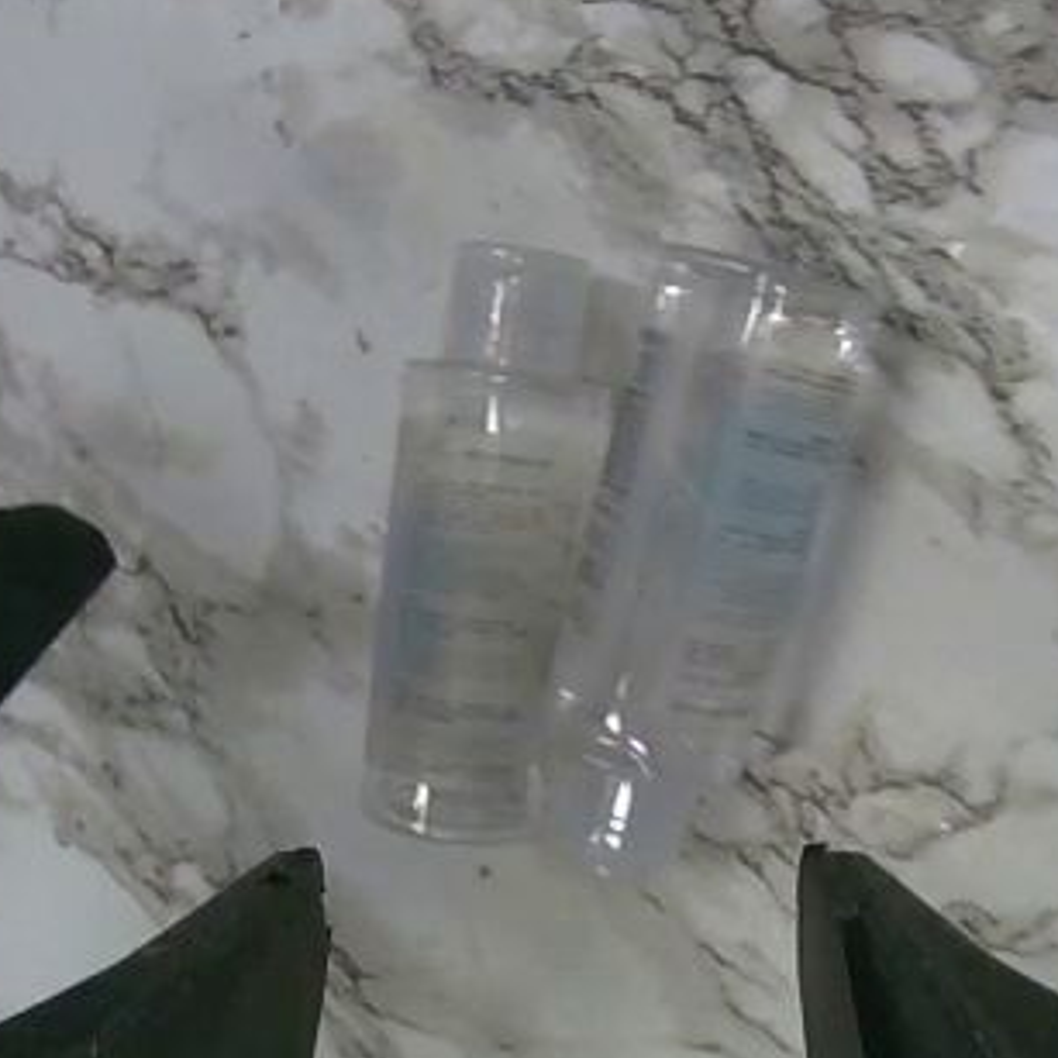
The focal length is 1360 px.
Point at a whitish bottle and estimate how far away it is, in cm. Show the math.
Pixel: (497, 449)
Opposite edges: (457, 838), (524, 249)
Size in pixels = √((524 - 457)² + (838 - 249)²) = 593 px
Physical size ≈ 11.5 cm
Distance = focal length · physical size / size in pixels = 1360 · 11.5 / 593 = 26.4 cm
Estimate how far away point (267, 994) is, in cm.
12.4
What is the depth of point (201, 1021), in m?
0.104
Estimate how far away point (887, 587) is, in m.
0.261
